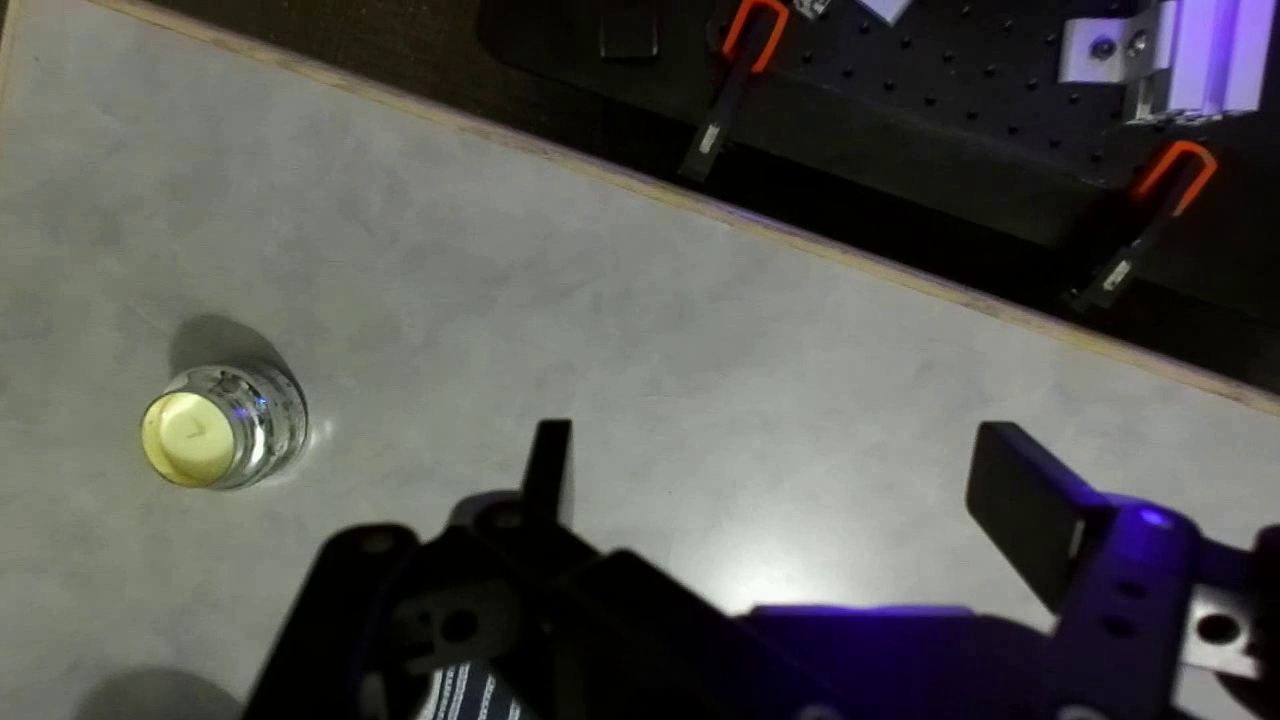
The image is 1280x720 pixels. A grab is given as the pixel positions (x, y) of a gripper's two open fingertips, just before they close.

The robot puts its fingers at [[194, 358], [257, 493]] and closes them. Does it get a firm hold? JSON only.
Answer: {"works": true}

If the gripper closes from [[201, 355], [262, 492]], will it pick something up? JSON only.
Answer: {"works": true}

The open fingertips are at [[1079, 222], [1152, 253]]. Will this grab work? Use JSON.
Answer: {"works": true}

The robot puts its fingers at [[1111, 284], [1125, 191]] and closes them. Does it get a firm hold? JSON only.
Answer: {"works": false, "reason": "finger_hits_object"}

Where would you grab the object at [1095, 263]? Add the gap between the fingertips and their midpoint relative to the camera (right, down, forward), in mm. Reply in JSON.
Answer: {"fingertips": [[1080, 212], [1155, 264]], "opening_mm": 53, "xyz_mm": [273, -72, 422]}

